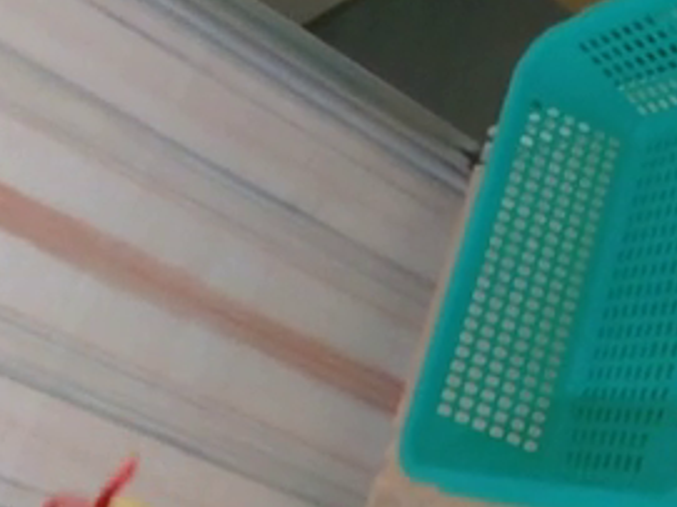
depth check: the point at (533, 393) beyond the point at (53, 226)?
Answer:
nope
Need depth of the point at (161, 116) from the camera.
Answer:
approx. 85.4 centimeters
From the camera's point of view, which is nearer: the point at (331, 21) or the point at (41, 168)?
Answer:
the point at (41, 168)
